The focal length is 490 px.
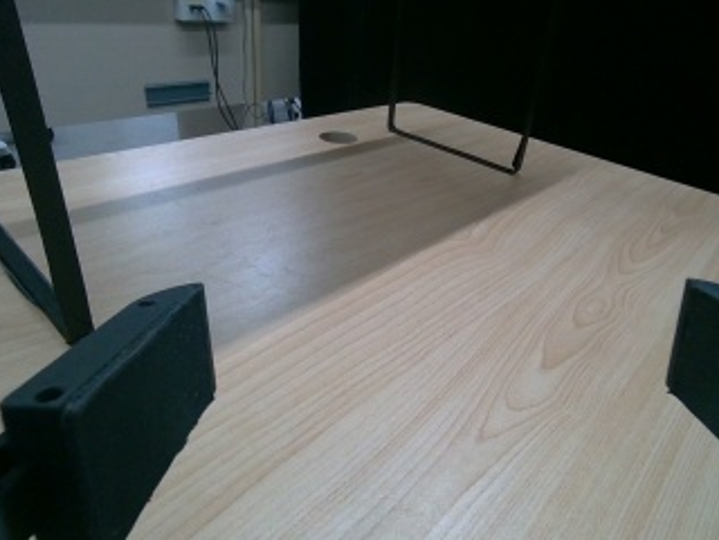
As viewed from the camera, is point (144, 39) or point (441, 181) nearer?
point (441, 181)

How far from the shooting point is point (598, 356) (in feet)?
0.990

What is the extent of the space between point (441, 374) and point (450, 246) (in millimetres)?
161

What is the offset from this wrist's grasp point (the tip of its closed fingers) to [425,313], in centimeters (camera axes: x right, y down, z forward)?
(2.9, 2.2, 21.7)

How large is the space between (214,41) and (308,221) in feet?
4.500

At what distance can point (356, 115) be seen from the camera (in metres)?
0.775

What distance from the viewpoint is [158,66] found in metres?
1.499

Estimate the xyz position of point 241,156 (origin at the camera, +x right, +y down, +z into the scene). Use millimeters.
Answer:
(-134, -130, 568)

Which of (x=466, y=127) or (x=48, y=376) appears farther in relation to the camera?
(x=466, y=127)

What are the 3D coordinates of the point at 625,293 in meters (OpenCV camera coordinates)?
(0.209, 0.019, 0.370)

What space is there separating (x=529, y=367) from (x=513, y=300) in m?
0.074

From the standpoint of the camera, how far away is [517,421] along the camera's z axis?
0.827 ft

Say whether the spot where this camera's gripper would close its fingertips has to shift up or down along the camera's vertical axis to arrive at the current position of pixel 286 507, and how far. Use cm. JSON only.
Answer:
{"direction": "down", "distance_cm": 9.1}

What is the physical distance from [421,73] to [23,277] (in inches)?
46.25

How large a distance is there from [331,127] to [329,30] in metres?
0.942

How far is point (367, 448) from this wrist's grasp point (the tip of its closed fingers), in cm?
14.3

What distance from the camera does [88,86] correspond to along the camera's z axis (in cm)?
141.4

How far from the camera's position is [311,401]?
0.841 feet

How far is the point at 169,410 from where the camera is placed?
0.078m

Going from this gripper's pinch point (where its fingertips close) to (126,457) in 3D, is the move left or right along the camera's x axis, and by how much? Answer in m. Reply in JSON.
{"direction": "left", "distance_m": 0.047}

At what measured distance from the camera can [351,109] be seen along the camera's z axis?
152.9 centimetres

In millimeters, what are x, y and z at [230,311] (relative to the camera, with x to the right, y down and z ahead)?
(-82, 27, 317)

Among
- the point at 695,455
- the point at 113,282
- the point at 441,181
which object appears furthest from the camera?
the point at 441,181

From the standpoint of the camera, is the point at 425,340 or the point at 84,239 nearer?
the point at 425,340

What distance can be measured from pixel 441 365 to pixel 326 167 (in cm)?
33.2

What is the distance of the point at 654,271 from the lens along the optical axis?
1.329 ft

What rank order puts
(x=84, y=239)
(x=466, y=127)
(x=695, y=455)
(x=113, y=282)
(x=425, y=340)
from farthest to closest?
(x=466, y=127) > (x=84, y=239) > (x=113, y=282) > (x=425, y=340) > (x=695, y=455)
